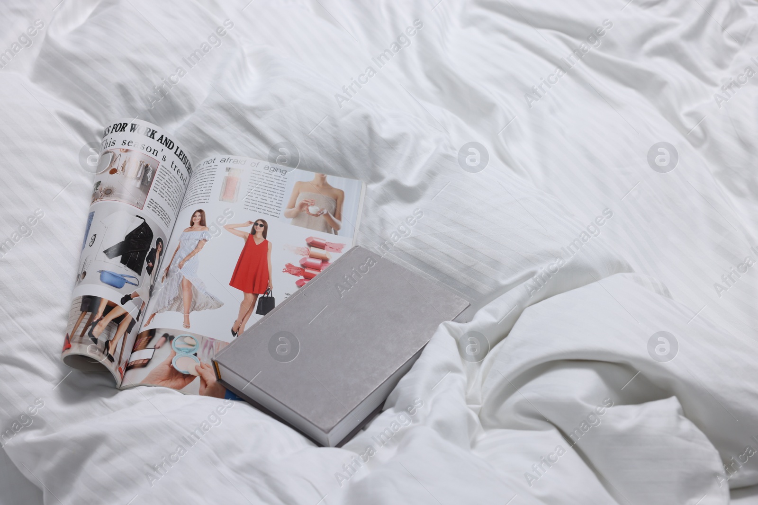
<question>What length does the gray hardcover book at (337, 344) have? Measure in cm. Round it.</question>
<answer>21</answer>
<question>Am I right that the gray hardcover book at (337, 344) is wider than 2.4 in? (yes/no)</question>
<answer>Yes</answer>
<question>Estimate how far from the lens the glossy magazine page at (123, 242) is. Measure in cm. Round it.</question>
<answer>65</answer>
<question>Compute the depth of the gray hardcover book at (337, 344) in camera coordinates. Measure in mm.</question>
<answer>609</answer>
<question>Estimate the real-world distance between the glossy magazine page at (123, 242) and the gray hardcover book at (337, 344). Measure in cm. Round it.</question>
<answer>24</answer>
